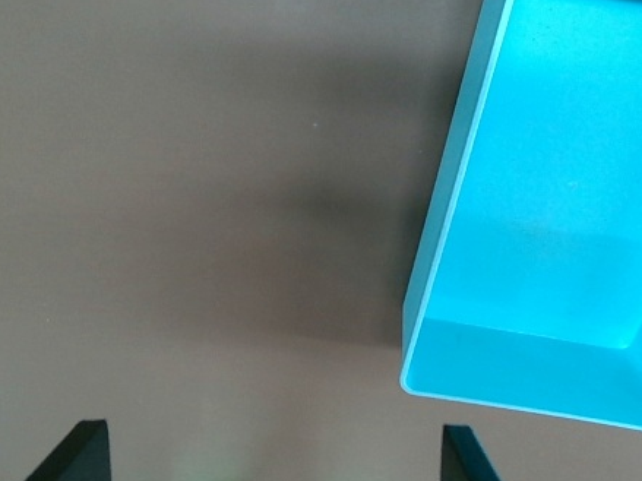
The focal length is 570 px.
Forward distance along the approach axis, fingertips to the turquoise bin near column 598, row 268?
Around 33.4 centimetres
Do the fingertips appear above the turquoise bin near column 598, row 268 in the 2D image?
No
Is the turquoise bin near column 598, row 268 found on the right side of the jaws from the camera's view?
Yes
